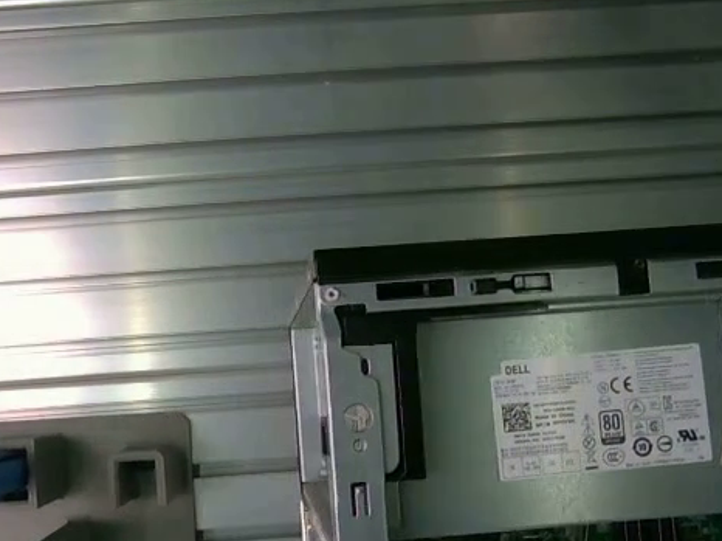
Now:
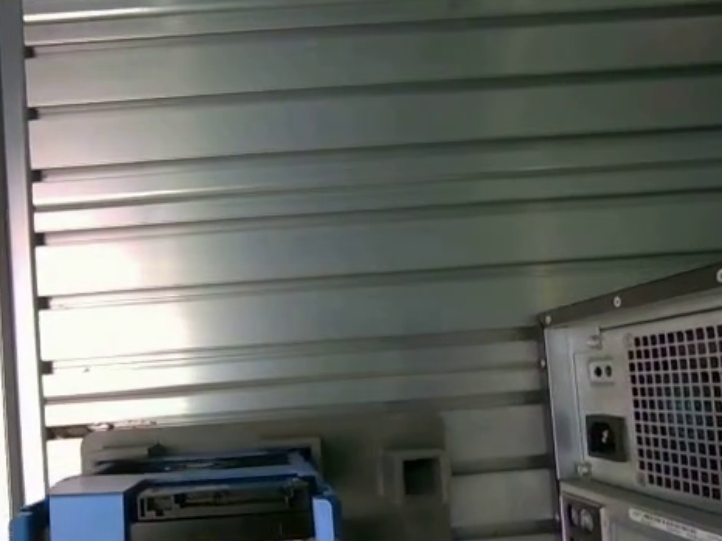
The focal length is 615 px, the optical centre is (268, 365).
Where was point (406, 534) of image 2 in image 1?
[152, 535]
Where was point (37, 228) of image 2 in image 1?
out of view
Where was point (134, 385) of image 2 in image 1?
out of view
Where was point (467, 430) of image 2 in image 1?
[219, 432]
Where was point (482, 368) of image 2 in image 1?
[236, 370]
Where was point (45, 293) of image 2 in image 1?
out of view
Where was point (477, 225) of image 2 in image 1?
[236, 228]
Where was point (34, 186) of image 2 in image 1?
out of view
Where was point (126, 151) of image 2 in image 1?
out of view
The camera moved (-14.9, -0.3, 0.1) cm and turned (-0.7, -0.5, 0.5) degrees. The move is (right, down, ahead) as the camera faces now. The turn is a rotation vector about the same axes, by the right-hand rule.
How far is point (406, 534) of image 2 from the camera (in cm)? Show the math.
In image 1: (152, 535)
Lens distortion: small
Without the rotation = (152, 535) rotated by (0.7, 0.5, -0.5) degrees = (159, 528)
Parallax in x = 159 - 406 = -247 px
Pixels from centre = 159 - 268 = -109 px
Depth = (focal length × move right - pixels from centre × move ahead) / parallax = (615 × (-14.9) - (-109) × 0.1) / (-247) = (-9163.5 - (-10.9)) / (-247) = -9152.6 / (-247) = 37.1 cm
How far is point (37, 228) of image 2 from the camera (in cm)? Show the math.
In image 1: out of view, so can't triangulate
Depth by eye ≈ 37.9 cm
